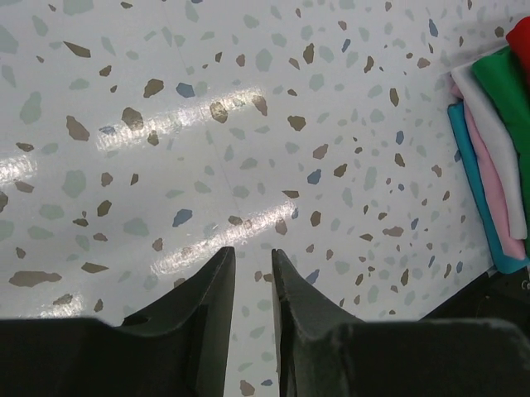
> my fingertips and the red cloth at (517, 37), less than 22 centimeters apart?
No.
